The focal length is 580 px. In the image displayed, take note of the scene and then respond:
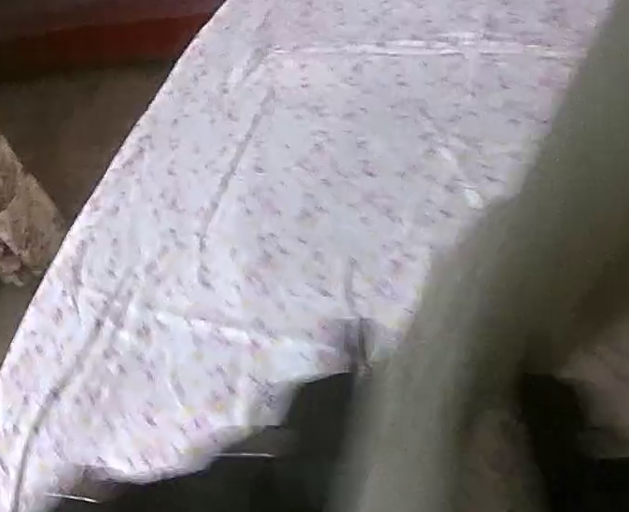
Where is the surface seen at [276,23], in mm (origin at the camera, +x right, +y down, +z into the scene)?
(-29, -152, 362)

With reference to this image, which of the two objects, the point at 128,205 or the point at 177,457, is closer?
the point at 177,457

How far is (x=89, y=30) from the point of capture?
4.974 ft

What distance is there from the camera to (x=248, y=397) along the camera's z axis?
21.4 centimetres

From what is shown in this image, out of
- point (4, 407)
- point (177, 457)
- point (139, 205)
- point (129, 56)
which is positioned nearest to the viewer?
point (177, 457)

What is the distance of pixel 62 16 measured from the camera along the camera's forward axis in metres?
1.485

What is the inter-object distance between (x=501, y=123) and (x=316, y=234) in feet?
0.342

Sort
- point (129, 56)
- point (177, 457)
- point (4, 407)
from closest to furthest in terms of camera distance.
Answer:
point (177, 457), point (4, 407), point (129, 56)

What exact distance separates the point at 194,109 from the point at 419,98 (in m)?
0.132

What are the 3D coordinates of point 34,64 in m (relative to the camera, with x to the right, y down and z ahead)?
(-0.971, -0.599, 1.706)

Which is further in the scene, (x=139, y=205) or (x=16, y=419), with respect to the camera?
(x=139, y=205)

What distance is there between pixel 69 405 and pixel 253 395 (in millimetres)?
87

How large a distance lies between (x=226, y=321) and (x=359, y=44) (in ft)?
0.612

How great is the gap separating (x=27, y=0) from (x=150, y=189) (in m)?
1.576

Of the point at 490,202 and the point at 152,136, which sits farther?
the point at 152,136

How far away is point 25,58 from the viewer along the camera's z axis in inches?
66.44

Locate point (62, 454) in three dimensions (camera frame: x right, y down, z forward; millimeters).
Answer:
(-108, 84, 217)

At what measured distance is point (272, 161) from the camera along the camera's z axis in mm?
284

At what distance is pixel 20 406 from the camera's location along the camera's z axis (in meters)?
0.235

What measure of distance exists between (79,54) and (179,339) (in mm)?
1666

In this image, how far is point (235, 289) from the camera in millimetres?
245

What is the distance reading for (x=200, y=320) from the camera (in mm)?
240

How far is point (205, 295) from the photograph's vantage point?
0.807ft
